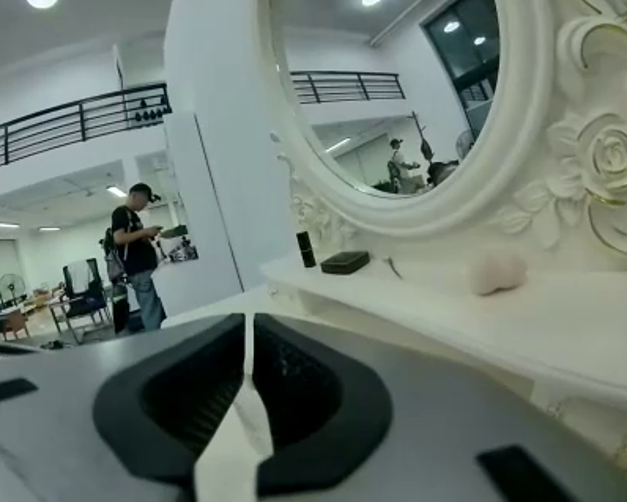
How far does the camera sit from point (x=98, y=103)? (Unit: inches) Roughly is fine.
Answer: about 98 in
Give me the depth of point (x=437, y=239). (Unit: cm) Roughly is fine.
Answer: about 33 cm
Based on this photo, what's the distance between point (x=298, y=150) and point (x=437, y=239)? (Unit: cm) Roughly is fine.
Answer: about 37 cm
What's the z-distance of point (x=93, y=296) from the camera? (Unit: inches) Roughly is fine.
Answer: about 91 in
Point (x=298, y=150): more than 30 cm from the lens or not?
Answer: yes
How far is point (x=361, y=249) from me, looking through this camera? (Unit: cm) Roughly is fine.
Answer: about 49 cm
